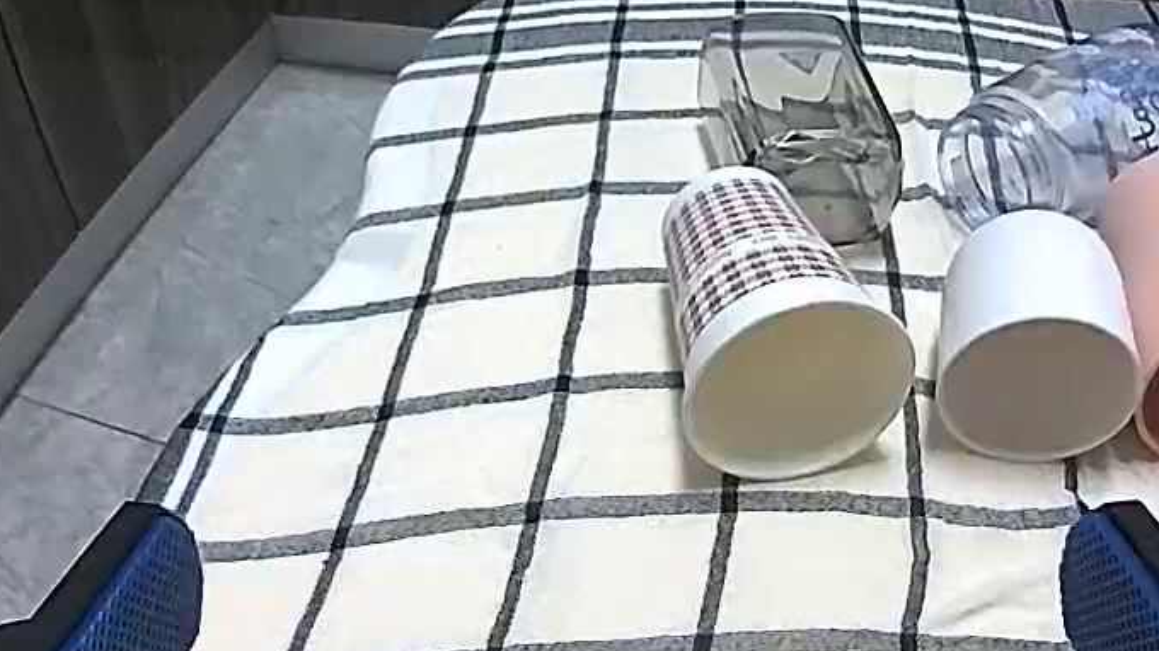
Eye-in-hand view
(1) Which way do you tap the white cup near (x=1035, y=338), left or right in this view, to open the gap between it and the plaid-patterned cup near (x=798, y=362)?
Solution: right
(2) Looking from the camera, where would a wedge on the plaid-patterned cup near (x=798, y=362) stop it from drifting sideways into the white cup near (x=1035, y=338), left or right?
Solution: right
